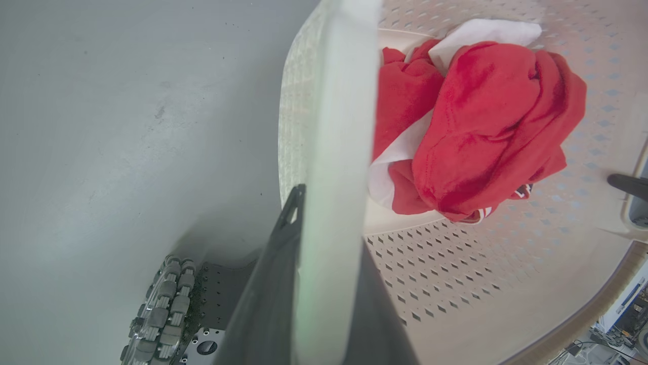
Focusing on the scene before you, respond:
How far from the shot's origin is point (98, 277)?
410 mm

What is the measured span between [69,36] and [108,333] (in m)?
0.504

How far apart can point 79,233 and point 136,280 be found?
122 millimetres

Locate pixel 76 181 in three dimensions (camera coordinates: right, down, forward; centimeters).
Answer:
(-37.4, 1.0, 36.3)

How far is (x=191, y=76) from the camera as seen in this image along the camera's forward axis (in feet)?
1.233

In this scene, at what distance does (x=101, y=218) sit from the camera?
38.6 cm

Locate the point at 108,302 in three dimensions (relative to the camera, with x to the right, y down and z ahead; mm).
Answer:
(-383, 229, 426)

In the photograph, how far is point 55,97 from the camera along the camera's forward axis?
335 mm

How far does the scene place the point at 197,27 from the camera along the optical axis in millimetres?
364

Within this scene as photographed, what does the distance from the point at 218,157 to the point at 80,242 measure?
0.844 feet

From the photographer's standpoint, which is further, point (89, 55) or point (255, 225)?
point (255, 225)

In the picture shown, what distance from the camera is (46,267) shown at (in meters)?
0.379

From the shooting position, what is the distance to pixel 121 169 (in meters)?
0.377

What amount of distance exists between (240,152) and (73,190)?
0.836 ft

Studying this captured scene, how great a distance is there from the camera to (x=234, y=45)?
15.02 inches
